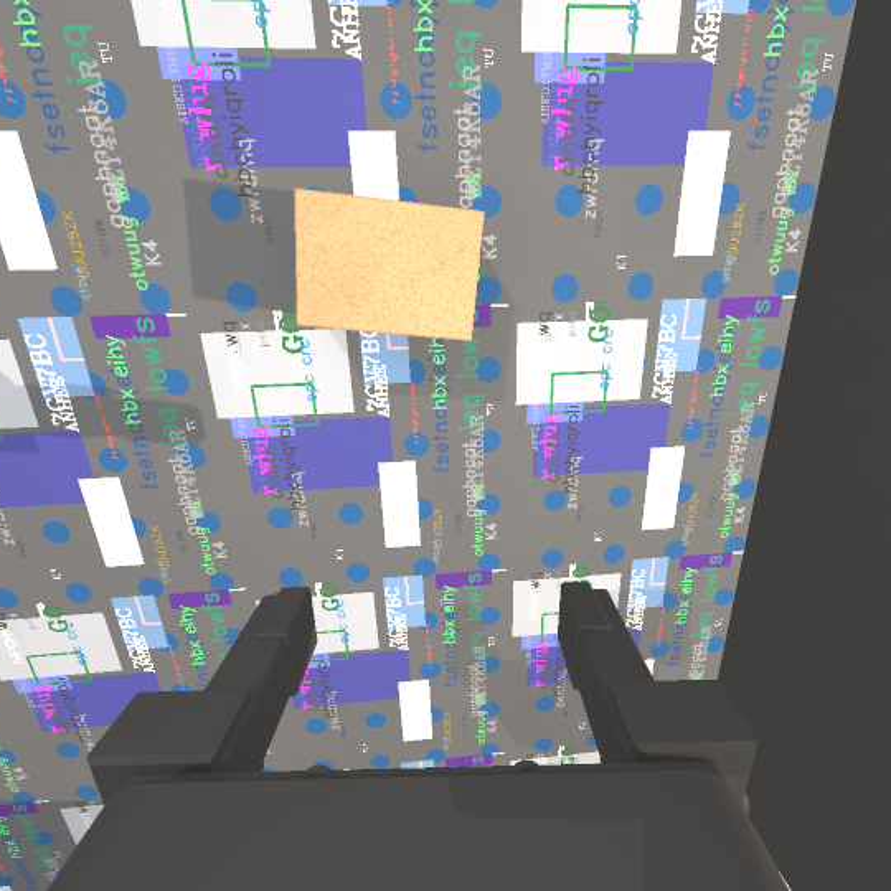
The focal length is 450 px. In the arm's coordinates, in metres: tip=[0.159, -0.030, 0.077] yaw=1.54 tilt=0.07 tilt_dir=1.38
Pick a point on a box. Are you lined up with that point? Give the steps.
Box: at (385, 264)
Going straight down, the gripper lands at: (428, 457)
Error right in the picture ≈ -0.014 m
Error up in the picture ≈ 0.098 m
Picture right, in the arm's axes = (cos(yaw), sin(yaw)) = (cos(1.54), sin(1.54)) = (0.031, 1.000)
Picture up, in the arm's axes = (-sin(yaw), cos(yaw)) = (-1.000, 0.031)
Move = error right * picture right + error up * picture up = -0.014 * (0.031, 1.000) + 0.098 * (-1.000, 0.031) = (-0.098, -0.011) m
New position = tip + move = (0.159, -0.030) + (-0.098, -0.011) = (0.061, -0.041) m
Distance to move = sqrt((-0.098)^2 + (-0.011)^2) = 0.099 m
Lined up (within 0.02 m)? 0.099 >= 0.02, so no
